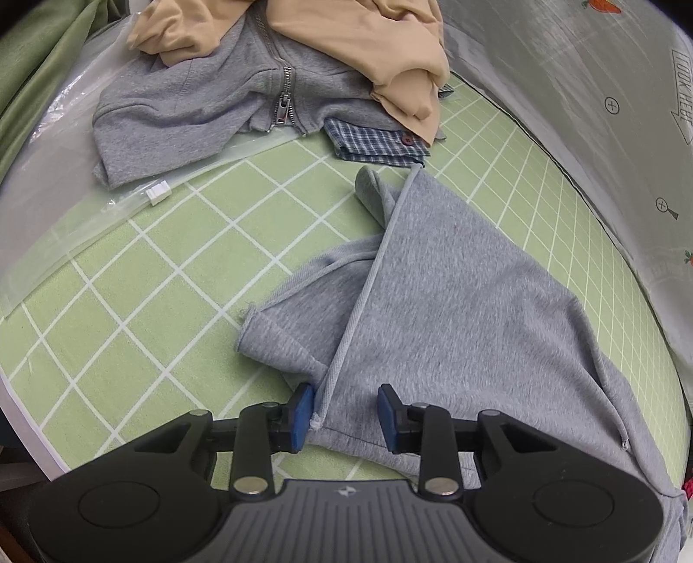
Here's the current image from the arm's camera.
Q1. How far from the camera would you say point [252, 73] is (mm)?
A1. roughly 191 millimetres

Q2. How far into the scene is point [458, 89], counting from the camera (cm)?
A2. roughly 38.9 centimetres

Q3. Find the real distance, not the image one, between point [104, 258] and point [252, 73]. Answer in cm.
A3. roughly 17.3 centimetres

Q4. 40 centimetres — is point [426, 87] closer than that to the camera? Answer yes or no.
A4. yes

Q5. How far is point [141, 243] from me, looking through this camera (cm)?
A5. roughly 16.8 centimetres

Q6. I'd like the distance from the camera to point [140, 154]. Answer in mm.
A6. roughly 170 millimetres

